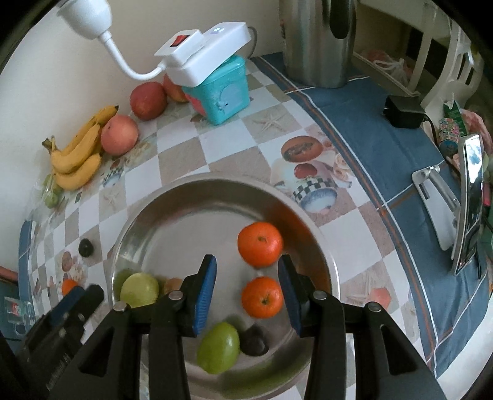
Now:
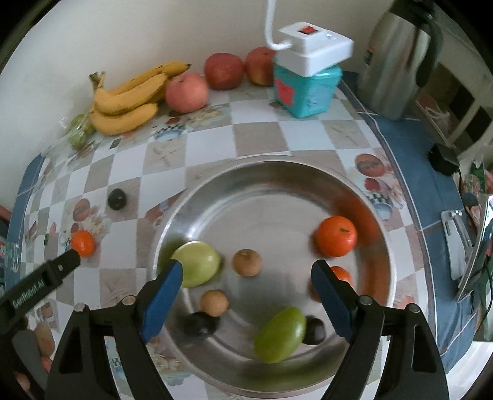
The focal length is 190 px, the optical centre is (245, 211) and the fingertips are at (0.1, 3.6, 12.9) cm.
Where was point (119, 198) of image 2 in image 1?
[86, 247]
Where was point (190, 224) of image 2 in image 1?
[132, 258]
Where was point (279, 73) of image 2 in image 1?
[183, 89]
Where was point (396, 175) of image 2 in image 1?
[338, 149]
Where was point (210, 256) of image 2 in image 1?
[147, 286]
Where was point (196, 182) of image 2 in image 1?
[128, 222]
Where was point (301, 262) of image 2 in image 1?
[231, 277]
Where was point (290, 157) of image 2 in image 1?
[200, 175]
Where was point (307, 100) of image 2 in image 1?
[215, 105]
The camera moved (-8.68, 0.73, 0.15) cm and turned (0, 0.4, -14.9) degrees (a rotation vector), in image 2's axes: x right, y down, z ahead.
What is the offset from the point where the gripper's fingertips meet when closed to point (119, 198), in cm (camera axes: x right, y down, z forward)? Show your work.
Same point in image 1: (86, 247)
Lens distortion: too large to triangulate
Depth by eye ≈ 20.1 cm
Right of the camera ≈ -16.0 cm
Down from the camera ≈ -1.6 cm
Offset = (right, down, depth) - fingertips = (-16.0, -1.6, 20.1) - (0.1, 3.6, 12.9) = (-16.1, -5.2, 7.2) cm
Is that point where the fingertips would close? no
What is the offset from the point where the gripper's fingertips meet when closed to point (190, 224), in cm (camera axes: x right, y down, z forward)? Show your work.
Same point in image 1: (132, 258)
Lens distortion: too large to triangulate
Depth by eye ≈ 18.7 cm
Right of the camera ≈ -5.6 cm
Down from the camera ≈ 1.3 cm
Offset = (right, down, depth) - fingertips = (-5.6, 1.3, 18.7) - (0.1, 3.6, 12.9) = (-5.7, -2.3, 5.8) cm
Is that point where the fingertips would close? no
